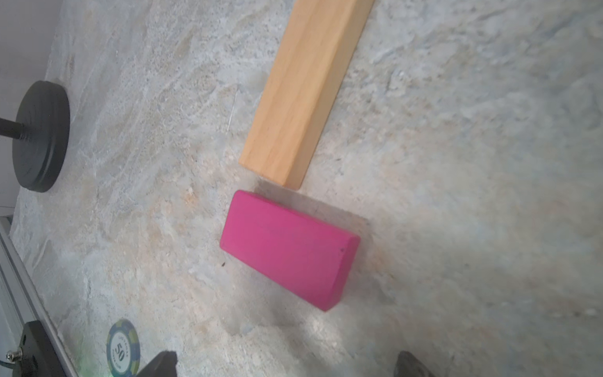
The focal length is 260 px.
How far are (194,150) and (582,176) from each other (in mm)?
173

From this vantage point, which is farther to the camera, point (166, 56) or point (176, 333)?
point (166, 56)

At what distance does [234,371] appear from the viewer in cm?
12.8

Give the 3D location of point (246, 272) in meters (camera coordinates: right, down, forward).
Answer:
(-0.029, 0.042, 0.133)

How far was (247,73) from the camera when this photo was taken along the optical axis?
0.153 metres

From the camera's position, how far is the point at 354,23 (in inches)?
4.54

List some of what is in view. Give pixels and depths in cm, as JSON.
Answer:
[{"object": "long plain-wood block", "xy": [311, 74], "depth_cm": 11.4}, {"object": "short magenta wooden block", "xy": [289, 248], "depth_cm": 10.7}]

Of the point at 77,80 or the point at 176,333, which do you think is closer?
the point at 176,333

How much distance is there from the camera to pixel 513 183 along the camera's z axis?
0.296 ft

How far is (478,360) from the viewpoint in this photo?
8.6 centimetres

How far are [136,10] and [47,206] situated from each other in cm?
22.0

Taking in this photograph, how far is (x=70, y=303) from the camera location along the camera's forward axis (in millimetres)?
223

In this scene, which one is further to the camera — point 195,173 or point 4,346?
point 4,346

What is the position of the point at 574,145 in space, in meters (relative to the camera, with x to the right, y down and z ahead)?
(0.080, -0.011, 0.085)

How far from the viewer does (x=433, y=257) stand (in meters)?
0.096

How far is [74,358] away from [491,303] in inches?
12.19

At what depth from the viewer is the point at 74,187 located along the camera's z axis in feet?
0.805

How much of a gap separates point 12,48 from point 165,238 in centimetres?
38.1
